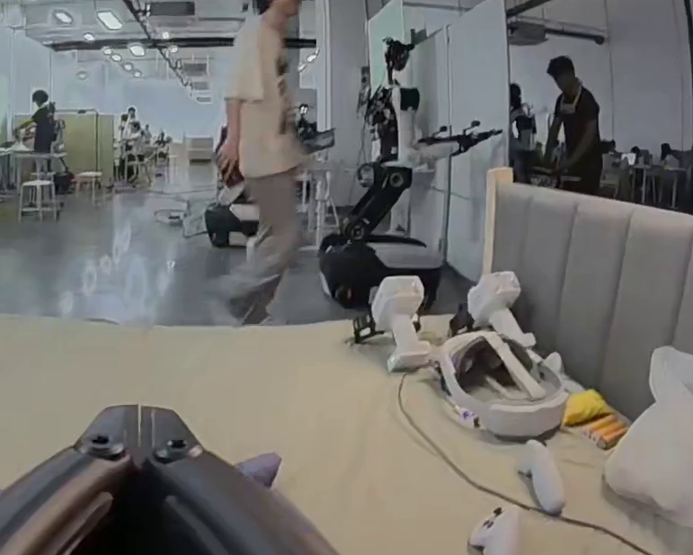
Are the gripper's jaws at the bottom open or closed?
Closed, with the tips together.
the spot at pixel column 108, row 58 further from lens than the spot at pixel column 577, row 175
Yes
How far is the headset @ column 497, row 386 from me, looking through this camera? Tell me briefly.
Roughly 0.96 metres from the viewpoint.
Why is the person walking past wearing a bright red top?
Their top is cream, not red.
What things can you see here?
I can see a VR headset, white controllers, a cable, a white plastic bag, a padded grey panel, a robot with arms, a few people, and some stools and tables.
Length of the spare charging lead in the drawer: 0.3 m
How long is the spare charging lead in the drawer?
The spare charging lead is 0.3 m long.
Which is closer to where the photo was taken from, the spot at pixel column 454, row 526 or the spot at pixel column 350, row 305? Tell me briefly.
The spot at pixel column 454, row 526, I think.
